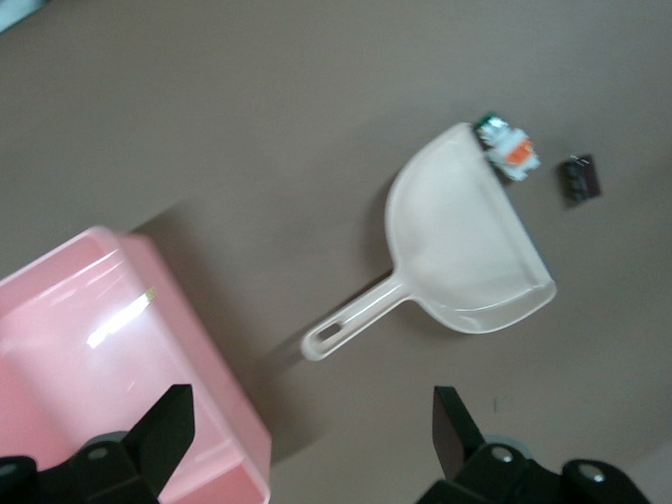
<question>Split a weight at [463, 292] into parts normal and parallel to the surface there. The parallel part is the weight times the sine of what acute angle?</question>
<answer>~1°</answer>
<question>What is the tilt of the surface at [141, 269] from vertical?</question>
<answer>~5°</answer>
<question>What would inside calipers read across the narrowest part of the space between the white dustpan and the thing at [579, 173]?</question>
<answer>~0.069 m</answer>
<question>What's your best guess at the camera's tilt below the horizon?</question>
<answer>~85°</answer>
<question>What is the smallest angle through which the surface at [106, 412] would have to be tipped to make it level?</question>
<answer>~0°</answer>
